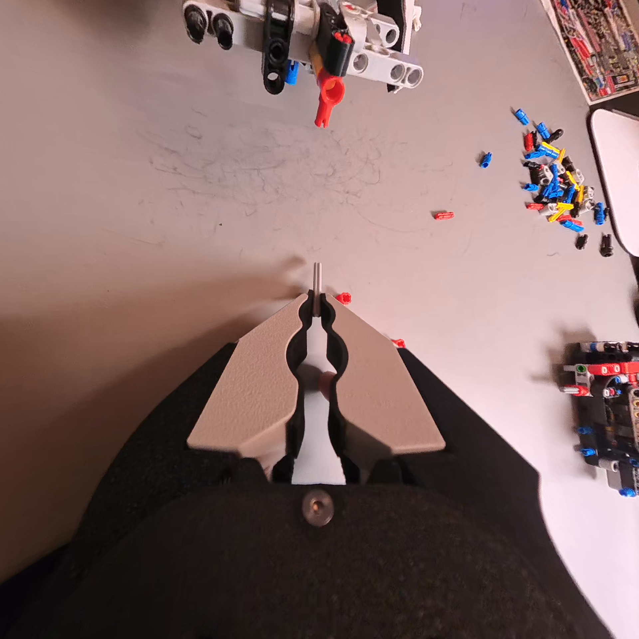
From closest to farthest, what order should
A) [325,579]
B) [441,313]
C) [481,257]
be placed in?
1. [325,579]
2. [441,313]
3. [481,257]

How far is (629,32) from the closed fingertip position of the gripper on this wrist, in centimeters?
59.3

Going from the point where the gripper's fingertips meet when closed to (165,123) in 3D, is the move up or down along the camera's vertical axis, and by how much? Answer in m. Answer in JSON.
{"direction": "up", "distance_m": 0.092}

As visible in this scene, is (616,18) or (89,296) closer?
(89,296)

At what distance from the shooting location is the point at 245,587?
4.1 centimetres

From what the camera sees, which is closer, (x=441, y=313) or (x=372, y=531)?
(x=372, y=531)

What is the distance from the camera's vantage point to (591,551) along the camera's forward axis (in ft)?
0.662

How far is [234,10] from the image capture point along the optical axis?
0.082m

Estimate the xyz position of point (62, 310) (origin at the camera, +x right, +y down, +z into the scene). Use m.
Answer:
(-0.114, -0.004, 0.119)

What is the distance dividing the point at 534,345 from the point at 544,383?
31 mm

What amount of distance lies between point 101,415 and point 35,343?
1.60 inches

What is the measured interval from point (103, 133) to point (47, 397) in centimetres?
12.7

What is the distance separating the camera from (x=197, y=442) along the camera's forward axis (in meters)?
0.064

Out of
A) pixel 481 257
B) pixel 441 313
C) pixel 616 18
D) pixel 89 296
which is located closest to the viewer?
pixel 89 296

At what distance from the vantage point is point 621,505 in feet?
0.723

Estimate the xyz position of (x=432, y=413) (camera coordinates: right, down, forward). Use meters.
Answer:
(0.030, 0.025, 0.072)

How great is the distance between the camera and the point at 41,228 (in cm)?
12.0

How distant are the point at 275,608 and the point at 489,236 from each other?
25.1 centimetres

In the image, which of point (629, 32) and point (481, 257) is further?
point (629, 32)

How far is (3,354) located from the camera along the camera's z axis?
0.110 m

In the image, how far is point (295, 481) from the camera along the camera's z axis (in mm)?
140

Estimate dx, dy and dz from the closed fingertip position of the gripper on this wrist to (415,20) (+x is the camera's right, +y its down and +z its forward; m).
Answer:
(0.078, -0.228, 0.064)

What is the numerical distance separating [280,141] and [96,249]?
0.389 ft

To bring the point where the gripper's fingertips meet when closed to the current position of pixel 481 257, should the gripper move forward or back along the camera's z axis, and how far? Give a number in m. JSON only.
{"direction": "forward", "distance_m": 0.056}

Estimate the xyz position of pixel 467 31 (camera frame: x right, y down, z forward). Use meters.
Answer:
(0.134, -0.262, 0.244)

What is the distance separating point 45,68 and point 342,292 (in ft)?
0.603

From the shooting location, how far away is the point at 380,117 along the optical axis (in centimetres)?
19.6
